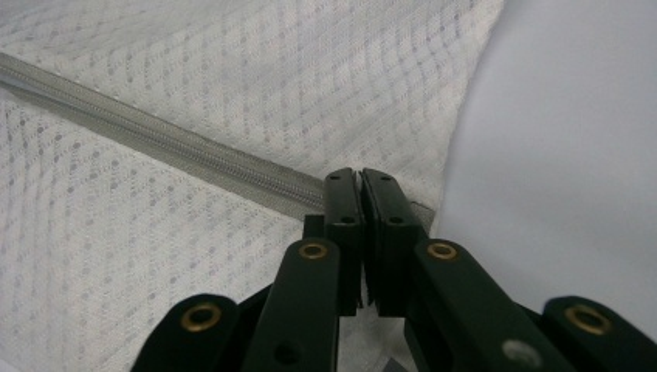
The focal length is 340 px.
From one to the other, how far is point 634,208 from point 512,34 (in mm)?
75

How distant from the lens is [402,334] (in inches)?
3.28

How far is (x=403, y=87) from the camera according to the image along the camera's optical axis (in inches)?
4.82

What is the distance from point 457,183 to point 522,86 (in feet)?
0.155

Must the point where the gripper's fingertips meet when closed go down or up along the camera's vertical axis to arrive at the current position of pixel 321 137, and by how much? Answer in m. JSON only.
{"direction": "up", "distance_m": 0.024}

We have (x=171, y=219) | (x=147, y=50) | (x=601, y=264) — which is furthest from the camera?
(x=147, y=50)

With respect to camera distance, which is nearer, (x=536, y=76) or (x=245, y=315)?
(x=245, y=315)

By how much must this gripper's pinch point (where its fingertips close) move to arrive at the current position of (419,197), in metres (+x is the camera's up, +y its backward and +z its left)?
(0.003, 0.002, -0.021)

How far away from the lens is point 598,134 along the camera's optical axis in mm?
112

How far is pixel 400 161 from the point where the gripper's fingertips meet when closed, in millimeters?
22

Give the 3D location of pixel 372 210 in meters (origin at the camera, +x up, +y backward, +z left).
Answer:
(-0.006, -0.080, -0.011)

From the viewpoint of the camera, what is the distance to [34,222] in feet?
0.409

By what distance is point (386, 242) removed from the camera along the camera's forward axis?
0.072 metres

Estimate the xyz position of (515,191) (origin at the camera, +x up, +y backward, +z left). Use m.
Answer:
(-0.002, -0.107, -0.060)

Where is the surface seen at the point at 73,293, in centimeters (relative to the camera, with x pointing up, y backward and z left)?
(-3.6, -11.2, 8.6)

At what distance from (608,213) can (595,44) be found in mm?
67

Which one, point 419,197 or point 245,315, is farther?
point 419,197

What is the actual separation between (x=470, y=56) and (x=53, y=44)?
0.184 meters

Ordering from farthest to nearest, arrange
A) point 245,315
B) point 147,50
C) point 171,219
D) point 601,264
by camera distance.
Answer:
point 147,50 > point 171,219 > point 601,264 > point 245,315

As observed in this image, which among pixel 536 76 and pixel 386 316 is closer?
pixel 386 316

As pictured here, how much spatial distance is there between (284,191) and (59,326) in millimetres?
86

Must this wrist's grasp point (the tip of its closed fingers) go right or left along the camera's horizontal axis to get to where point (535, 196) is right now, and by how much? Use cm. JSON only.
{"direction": "right", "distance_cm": 5.7}

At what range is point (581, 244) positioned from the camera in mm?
99

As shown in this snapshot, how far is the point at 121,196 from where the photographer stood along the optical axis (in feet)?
0.406

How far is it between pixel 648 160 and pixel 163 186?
163 millimetres

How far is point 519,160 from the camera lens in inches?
4.37

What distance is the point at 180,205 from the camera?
12.0cm
